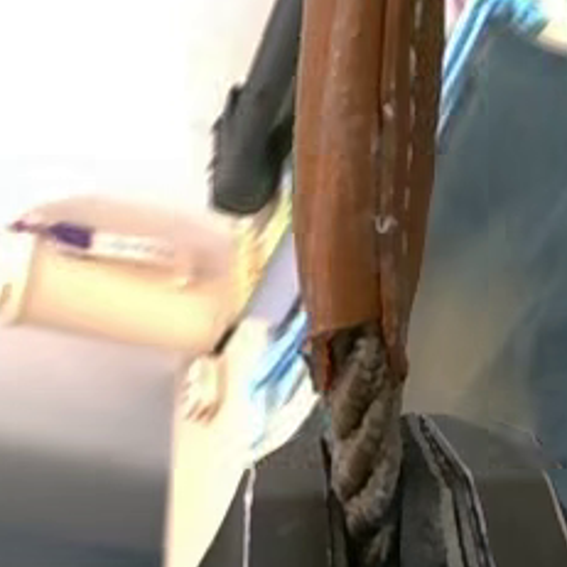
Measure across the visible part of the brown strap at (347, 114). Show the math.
Physical span: about 1.1 cm
Edge pixels: (297, 111), (434, 121)
Apparent span = sqrt((434 - 297)^2 + (121 - 111)^2) = 137 px
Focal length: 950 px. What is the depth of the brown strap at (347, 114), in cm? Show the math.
Distance = focal length * physical span / apparent span = 950 * 1.1 / 137 = 7.6 cm
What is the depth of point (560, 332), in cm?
33.0
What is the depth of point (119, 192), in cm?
77.0
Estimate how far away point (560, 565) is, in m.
0.07
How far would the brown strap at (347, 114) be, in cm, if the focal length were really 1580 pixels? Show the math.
Distance = focal length * physical span / apparent span = 1580 * 1.1 / 137 = 12.7 cm
